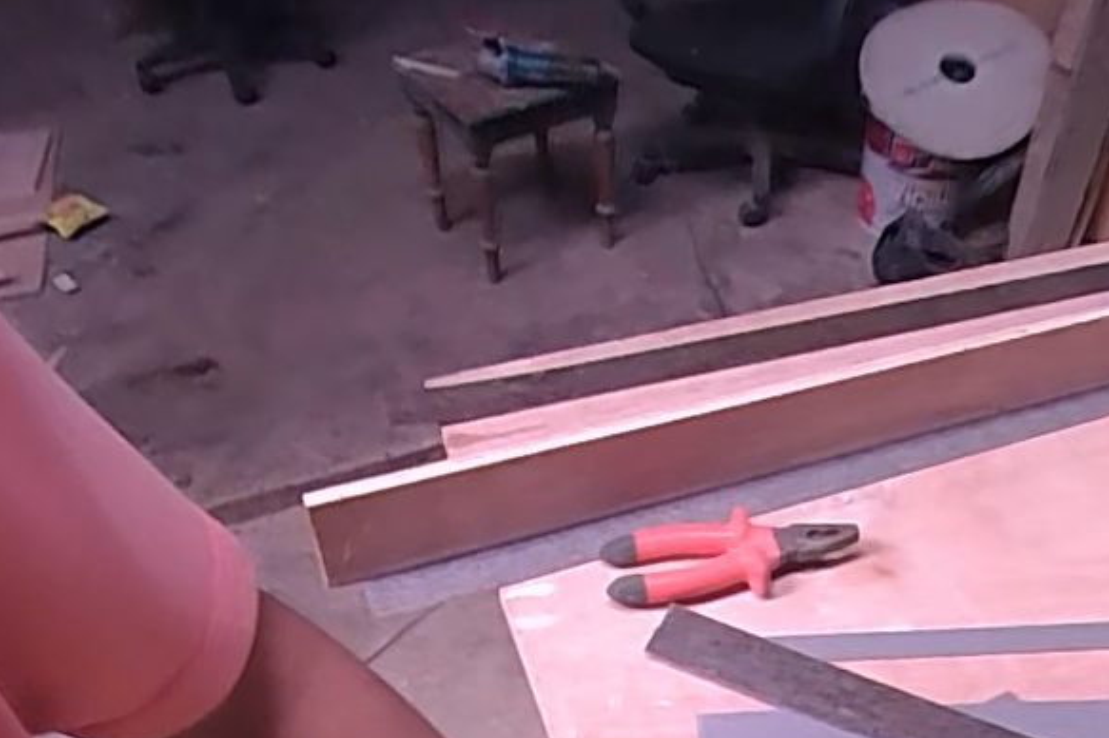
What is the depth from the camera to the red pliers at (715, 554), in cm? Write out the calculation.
Edges: (604, 562), (861, 535)
Real size parallel to the image plane ≈ 18.1 cm
Apparent size = √((861 − 604)² + (562 − 535)²) = 258 px
Focal length ≈ 1060 px
Distance = focal length × real size ÷ apparent size = 1060 × 18.1 ÷ 258 = 74.4 cm
